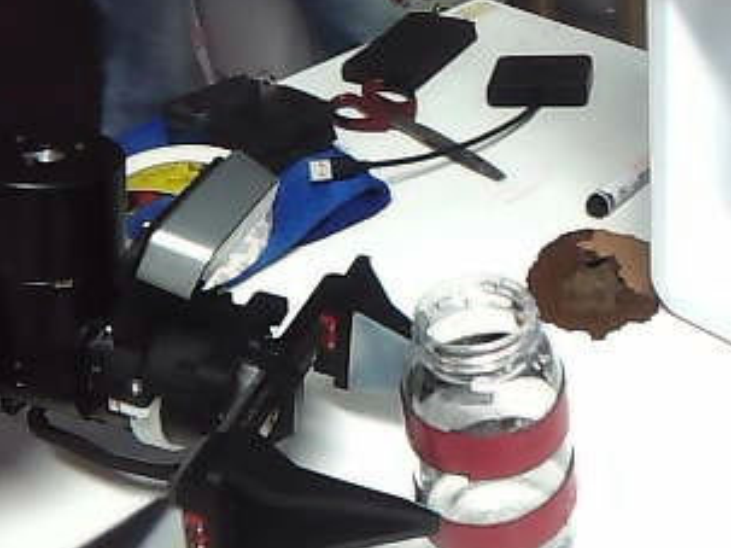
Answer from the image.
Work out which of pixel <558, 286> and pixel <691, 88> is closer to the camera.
pixel <691, 88>
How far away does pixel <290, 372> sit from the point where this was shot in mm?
457
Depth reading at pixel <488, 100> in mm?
812
